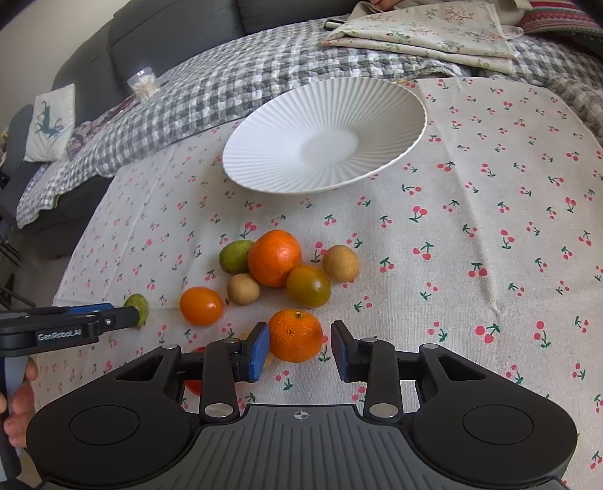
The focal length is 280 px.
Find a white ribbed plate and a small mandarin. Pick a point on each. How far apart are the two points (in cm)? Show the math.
White ribbed plate: at (324, 136), depth ≈ 30.5 cm
Small mandarin: at (296, 334), depth ≈ 16.7 cm
Difference across the image ≈ 19.2 cm
Depth difference = 30.5 − 16.7 = 13.8 cm
Total distance = √(difference across the image² + depth difference²) = √(19.2² + 13.8²) = 23.6 cm
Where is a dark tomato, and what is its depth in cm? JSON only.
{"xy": [308, 285], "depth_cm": 19.1}
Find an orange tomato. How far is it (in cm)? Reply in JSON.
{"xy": [201, 304], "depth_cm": 20.8}
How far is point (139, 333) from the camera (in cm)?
24.6
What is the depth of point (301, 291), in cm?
19.2
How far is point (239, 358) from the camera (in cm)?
9.1
